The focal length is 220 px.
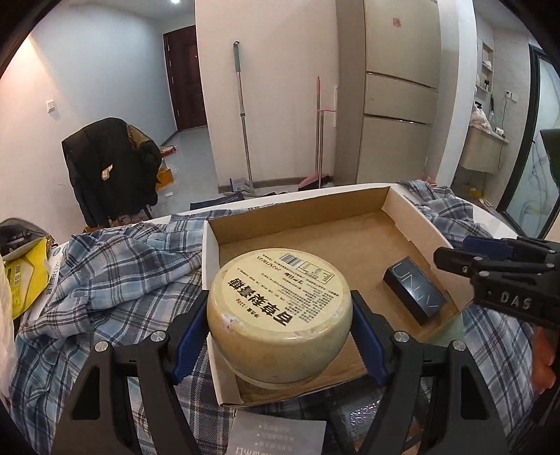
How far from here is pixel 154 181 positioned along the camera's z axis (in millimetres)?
1226

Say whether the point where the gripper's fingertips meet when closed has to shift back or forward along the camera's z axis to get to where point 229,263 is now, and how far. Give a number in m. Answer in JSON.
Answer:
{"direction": "back", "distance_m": 0.021}

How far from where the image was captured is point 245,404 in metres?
0.10

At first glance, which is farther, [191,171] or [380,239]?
[191,171]

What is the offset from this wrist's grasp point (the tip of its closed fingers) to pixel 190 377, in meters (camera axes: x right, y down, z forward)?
(-0.075, 0.084, 0.011)

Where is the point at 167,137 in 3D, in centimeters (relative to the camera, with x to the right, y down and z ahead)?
(-198.1, -174.1, 313.8)

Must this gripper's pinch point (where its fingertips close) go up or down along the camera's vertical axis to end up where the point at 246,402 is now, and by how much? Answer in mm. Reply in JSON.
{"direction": "down", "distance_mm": 92}

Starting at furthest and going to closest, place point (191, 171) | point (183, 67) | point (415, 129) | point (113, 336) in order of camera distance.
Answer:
point (183, 67), point (191, 171), point (415, 129), point (113, 336)

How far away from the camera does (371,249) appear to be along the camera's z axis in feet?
0.77

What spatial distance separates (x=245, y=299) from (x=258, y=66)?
153.6 cm

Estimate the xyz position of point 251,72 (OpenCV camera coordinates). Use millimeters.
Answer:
(-188, -1094, 1120)

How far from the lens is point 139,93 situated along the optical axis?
202.0cm

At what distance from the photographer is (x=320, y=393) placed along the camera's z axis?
0.439 feet

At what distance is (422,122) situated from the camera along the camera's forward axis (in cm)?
96.2

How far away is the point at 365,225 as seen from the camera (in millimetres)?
263

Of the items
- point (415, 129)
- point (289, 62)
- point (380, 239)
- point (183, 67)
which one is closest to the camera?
point (380, 239)

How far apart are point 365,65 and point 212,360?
4.126ft

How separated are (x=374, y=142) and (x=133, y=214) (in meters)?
1.60

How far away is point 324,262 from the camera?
11.3cm

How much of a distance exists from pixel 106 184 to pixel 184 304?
4.132ft

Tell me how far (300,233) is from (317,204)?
0.04 meters

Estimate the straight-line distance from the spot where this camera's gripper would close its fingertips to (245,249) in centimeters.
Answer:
12.1

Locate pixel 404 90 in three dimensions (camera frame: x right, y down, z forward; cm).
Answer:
(68.6, -80.2, 83.4)

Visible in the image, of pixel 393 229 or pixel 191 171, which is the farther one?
pixel 191 171

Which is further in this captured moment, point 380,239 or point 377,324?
point 380,239

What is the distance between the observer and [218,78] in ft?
3.69

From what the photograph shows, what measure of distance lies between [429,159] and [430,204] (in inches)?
60.41
